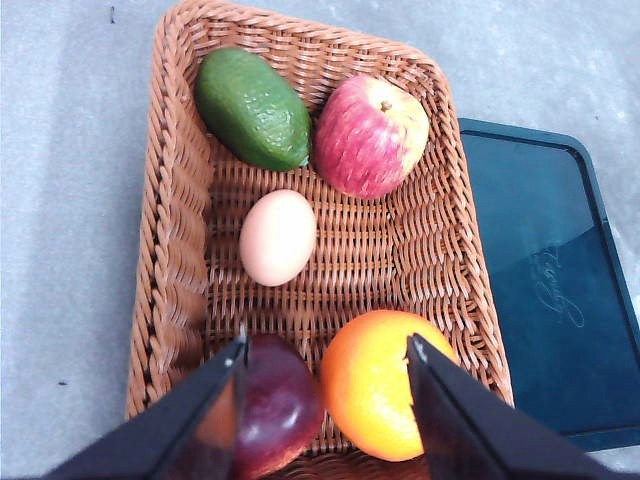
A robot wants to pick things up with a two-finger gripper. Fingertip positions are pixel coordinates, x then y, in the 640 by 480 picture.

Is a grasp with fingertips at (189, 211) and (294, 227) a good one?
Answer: No

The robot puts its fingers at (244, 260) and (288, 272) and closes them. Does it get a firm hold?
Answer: No

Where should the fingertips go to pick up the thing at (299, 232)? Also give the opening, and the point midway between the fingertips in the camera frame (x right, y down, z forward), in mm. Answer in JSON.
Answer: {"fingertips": [[219, 237], [321, 252]], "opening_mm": 65, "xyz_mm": [-38, 4, 285]}

